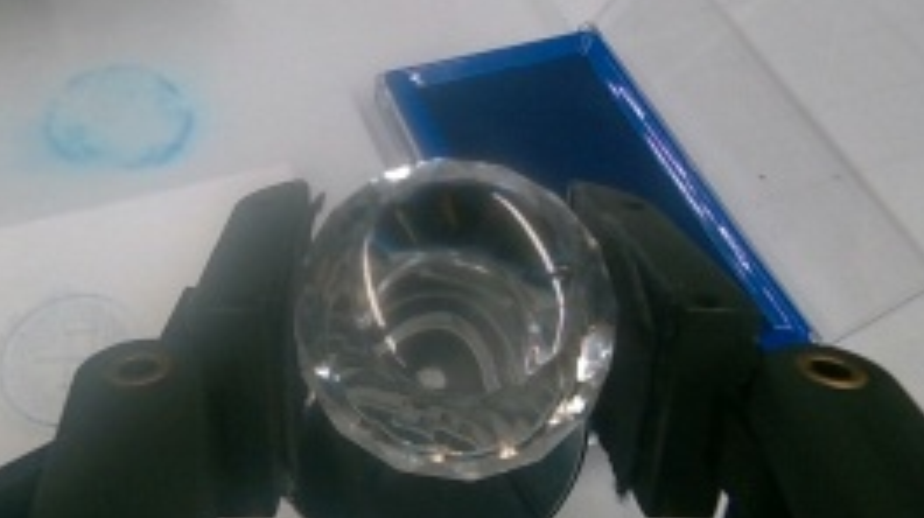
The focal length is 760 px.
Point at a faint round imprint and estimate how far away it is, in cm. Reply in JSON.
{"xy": [71, 327], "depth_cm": 21.4}
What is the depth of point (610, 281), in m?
0.087
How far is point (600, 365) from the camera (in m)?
0.083
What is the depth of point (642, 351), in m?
0.082
